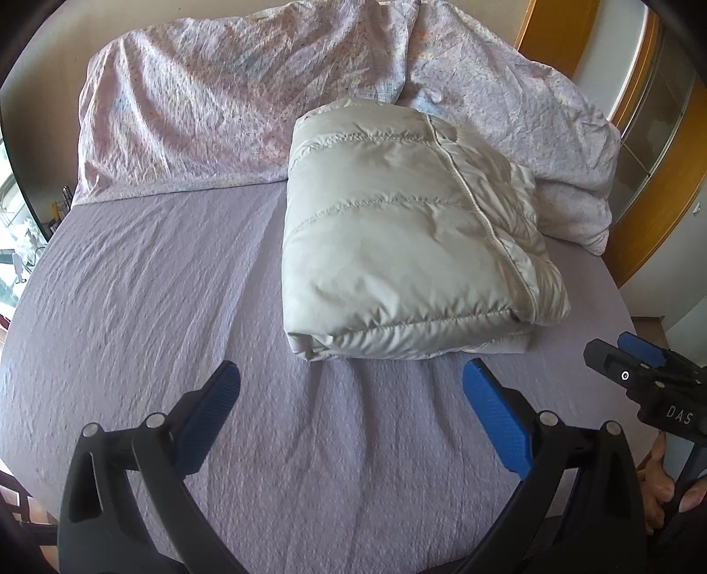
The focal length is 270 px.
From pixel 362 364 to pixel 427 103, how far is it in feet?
1.183

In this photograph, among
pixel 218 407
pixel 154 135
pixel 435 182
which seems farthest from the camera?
pixel 154 135

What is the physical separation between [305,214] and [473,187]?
0.467 ft

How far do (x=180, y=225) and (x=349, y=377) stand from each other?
0.894ft

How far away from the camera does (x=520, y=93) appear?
27.6 centimetres

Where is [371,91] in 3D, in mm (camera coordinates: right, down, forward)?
(27, -277, 307)

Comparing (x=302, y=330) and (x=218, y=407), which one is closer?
(x=218, y=407)

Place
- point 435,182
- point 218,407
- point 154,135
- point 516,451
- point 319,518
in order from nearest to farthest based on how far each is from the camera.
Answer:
1. point 516,451
2. point 218,407
3. point 319,518
4. point 435,182
5. point 154,135

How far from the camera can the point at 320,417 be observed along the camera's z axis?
19.9 centimetres

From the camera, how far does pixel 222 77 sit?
242mm

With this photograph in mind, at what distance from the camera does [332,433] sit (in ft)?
0.632

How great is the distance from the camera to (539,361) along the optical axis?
0.786ft

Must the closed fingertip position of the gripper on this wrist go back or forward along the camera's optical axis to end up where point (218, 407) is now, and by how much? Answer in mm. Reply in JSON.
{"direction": "back", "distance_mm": 46}

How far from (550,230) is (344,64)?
0.461 meters

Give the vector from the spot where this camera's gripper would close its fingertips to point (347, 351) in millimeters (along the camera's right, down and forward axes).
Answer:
(-3, 8, 53)

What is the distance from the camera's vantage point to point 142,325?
20.7cm

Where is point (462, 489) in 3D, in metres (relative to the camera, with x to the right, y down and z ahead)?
(0.094, 0.170, 0.170)

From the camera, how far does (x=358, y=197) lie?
0.194 m

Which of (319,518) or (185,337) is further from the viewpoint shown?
(185,337)

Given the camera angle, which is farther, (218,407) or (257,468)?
(257,468)

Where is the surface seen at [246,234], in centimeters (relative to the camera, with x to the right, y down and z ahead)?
(-12.4, -6.4, 29.8)

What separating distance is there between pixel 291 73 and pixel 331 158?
191mm

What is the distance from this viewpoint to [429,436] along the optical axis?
0.200m

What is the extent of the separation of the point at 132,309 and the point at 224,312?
109 millimetres

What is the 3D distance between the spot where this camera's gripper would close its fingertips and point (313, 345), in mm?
72

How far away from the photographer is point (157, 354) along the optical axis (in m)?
0.196

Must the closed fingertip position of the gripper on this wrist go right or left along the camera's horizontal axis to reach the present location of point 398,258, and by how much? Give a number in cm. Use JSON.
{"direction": "right", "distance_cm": 3.0}
